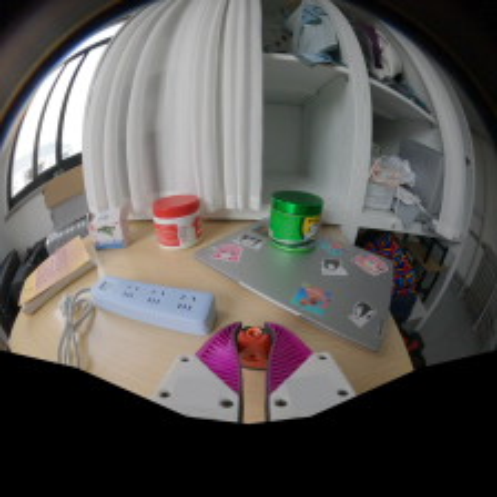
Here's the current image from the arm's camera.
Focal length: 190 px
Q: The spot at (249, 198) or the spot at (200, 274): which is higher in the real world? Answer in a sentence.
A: It's the spot at (249, 198).
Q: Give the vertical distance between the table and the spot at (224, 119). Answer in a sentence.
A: Its height is 24.3 cm.
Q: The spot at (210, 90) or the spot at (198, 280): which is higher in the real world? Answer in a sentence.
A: It's the spot at (210, 90).
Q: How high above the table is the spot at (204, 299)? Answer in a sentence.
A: Its height is 3.1 cm.
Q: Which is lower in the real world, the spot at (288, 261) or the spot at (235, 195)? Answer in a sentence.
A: It's the spot at (288, 261).
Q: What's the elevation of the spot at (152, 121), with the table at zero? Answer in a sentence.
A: It's 27.1 cm up.
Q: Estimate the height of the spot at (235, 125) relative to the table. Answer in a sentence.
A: Its height is 22.9 cm.
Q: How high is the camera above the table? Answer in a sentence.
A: It's 18.8 cm up.
